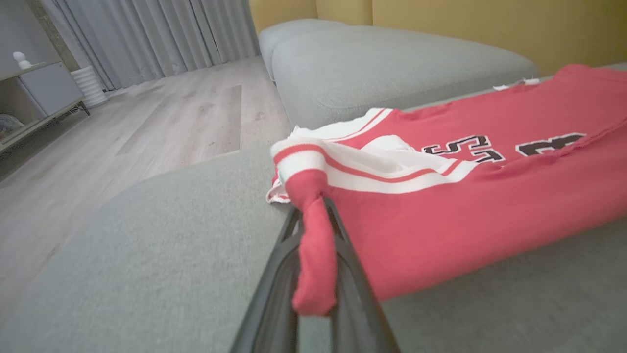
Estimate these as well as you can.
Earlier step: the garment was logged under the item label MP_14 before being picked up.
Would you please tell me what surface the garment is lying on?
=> It is lying on a grey upholstered seat.
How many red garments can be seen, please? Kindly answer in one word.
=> One
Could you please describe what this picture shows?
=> A gripper is holding the edge of a red garment with white striped trim and black lettering, which is spread over grey upholstery in a room with a wooden floor.
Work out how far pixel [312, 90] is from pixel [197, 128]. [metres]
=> That's roughly 1.09 meters.
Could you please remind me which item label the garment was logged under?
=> The garment was logged under the item label MP_14.
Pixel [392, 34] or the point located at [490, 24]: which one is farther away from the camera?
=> I think pixel [392, 34].
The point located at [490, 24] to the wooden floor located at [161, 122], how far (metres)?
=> My estimate is 1.81 meters.
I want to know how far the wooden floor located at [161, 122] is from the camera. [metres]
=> 1.61 meters from the camera.
